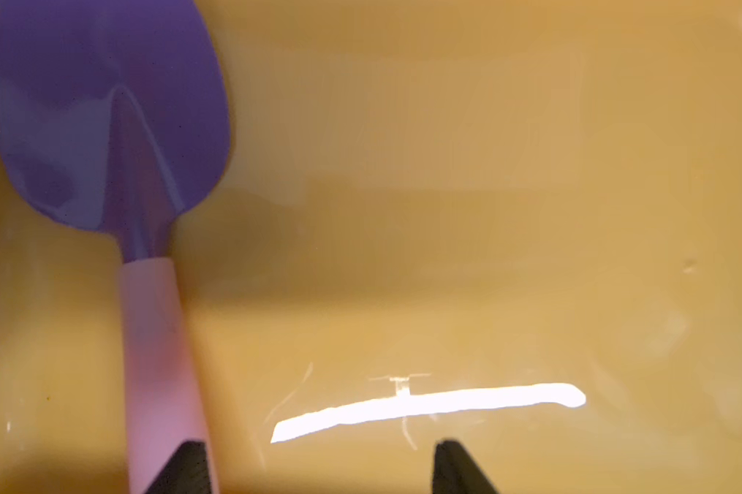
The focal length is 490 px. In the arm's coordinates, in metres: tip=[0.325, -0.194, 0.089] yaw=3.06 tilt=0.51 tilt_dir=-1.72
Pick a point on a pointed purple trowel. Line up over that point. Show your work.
Pointed purple trowel: pixel (110, 109)
Going straight down, the gripper lands at: (308, 355)
Gap right in the image ≈ -0.062 m
Gap up in the image ≈ 0.076 m
Image right, in the arm's axes = (cos(yaw), sin(yaw)) = (cos(3.06), sin(3.06)) = (-0.997, 0.082)
Image up, in the arm's axes = (-sin(yaw), cos(yaw)) = (-0.082, -0.997)
Move = gap right × image right + gap up × image up = -0.062 × (-0.997, 0.082) + 0.076 × (-0.082, -0.997) = (0.056, -0.081) m
Goal = tip + move = (0.325, -0.194) + (0.056, -0.081) = (0.381, -0.275) m
Distance to move = √(0.056² + (-0.081)²) = 0.098 m
Lined up to begin with (within 0.02 m)? 0.098 ≥ 0.02, so no
